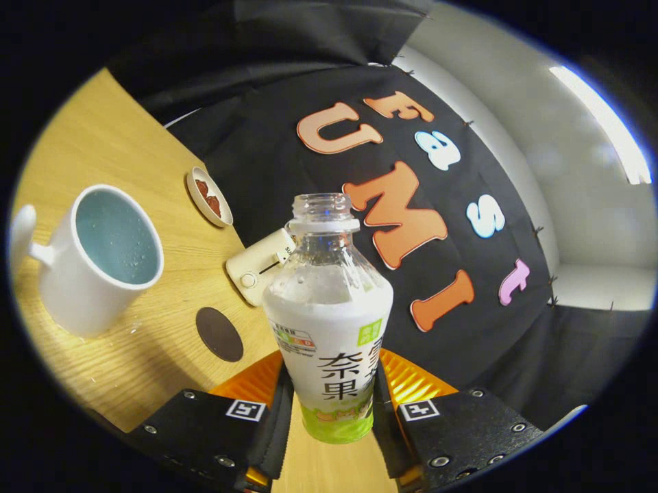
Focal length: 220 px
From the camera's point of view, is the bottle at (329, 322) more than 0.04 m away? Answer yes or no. Yes.
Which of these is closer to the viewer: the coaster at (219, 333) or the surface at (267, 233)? Should be the coaster at (219, 333).
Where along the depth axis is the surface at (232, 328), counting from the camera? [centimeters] Somewhere near 24.2 cm.
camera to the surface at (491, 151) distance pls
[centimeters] Its depth is about 90.3 cm.
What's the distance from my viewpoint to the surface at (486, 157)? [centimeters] Estimated at 88.0 cm.
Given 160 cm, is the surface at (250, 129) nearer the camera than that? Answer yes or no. Yes.
